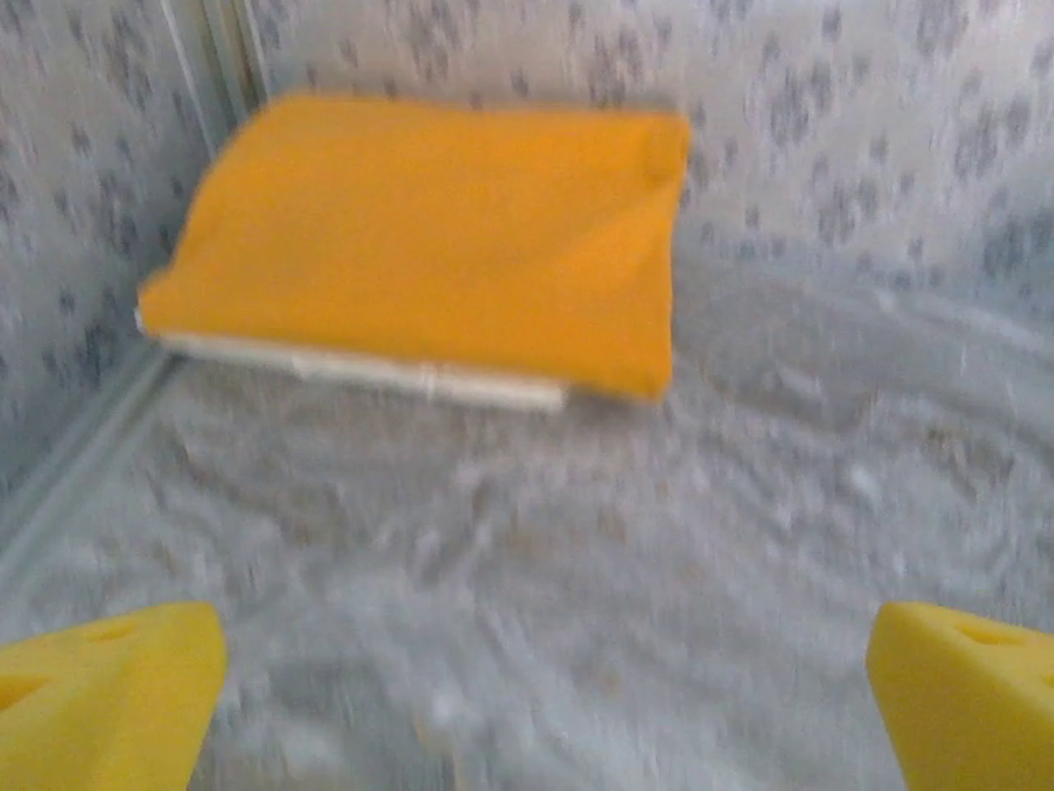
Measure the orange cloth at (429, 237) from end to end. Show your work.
Actual span ≈ 26.0 cm
Opposite edges: (189, 218), (668, 256)
Span in pixels = √((668 - 189)² + (256 - 218)²) = 481 px
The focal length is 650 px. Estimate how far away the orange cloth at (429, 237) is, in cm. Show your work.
Distance from the camera = focal length × actual span / span in pixels = 650 × 26.0 / 481 = 35.1 cm
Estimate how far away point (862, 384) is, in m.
0.38
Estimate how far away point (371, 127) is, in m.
0.38
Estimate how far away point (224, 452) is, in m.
0.32
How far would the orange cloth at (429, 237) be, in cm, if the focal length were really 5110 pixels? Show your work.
Distance from the camera = focal length × actual span / span in pixels = 5110 × 26.0 / 481 = 276.2 cm
